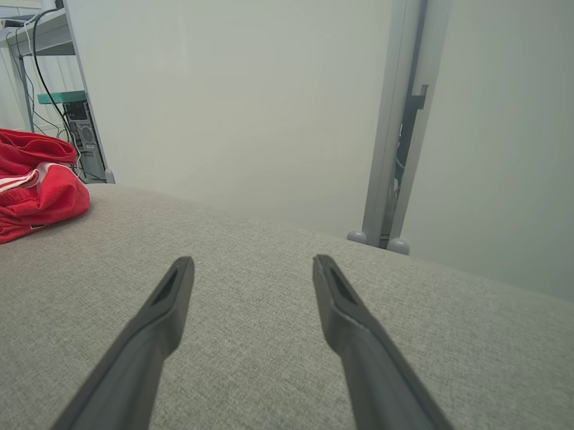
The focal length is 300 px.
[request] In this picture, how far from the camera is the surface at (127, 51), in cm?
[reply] Around 72.1cm.
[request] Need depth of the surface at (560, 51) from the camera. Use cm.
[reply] 38.1cm from the camera.
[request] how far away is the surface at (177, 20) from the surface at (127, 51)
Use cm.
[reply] Somewhere around 20.1cm.
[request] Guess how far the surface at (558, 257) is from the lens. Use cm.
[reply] That's 44.6cm.
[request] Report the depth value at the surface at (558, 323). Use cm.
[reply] It's 19.9cm away.
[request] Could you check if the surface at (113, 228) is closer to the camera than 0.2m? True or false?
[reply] false
